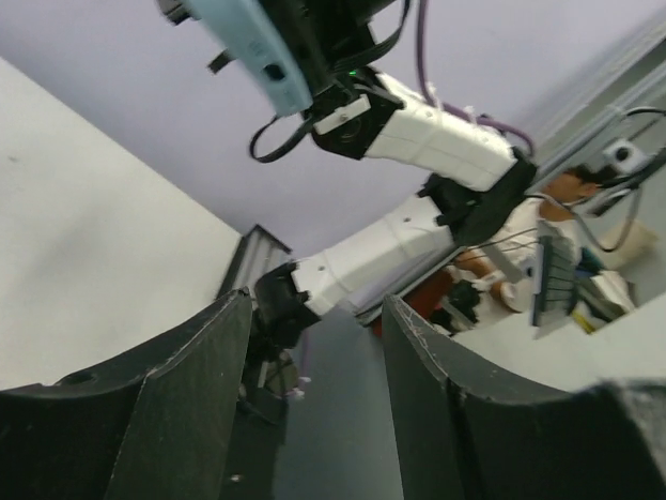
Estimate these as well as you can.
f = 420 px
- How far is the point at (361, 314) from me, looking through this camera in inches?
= 35.7
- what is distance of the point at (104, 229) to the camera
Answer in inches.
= 22.1
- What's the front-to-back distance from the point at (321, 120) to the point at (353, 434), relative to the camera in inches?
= 14.3
